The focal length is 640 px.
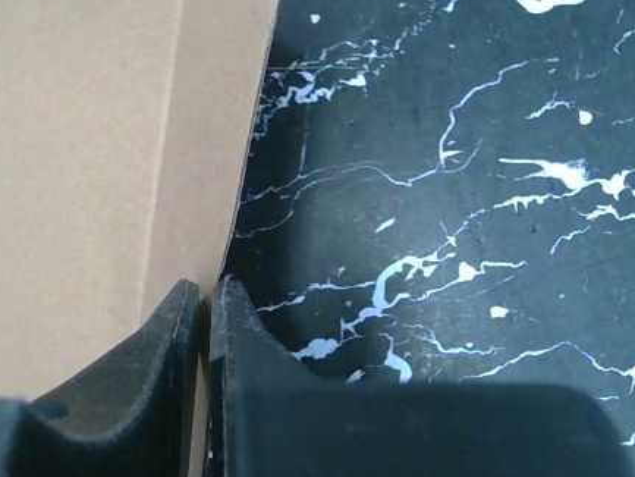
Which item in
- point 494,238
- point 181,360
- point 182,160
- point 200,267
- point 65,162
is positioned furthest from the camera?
point 494,238

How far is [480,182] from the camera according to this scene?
0.934ft

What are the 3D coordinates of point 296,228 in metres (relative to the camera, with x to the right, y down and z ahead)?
(-0.010, -0.005, 0.290)

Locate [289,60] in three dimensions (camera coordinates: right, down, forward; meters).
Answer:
(-0.014, -0.083, 0.296)

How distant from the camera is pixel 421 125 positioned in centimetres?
28.9

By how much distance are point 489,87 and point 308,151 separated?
3.29 inches

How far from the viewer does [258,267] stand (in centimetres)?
29.0

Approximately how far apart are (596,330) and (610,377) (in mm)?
19

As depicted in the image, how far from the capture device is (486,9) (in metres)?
0.291

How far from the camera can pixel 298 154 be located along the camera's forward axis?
29.2 centimetres

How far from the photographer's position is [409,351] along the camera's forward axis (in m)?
0.281

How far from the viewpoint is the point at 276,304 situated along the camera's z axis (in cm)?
28.8

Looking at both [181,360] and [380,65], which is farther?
[380,65]

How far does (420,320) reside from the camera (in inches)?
11.11

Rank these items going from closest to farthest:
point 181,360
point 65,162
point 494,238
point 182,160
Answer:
1. point 181,360
2. point 182,160
3. point 65,162
4. point 494,238

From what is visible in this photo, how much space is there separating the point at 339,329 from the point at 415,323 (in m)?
0.033

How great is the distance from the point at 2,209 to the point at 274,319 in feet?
0.416

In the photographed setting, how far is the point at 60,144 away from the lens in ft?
0.763

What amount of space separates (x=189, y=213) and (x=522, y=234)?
0.161m

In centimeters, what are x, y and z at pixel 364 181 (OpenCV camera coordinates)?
(2.0, -2.6, 28.9)

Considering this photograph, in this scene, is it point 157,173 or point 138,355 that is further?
point 157,173

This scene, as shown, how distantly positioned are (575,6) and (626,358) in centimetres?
15.0

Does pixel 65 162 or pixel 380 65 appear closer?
pixel 65 162
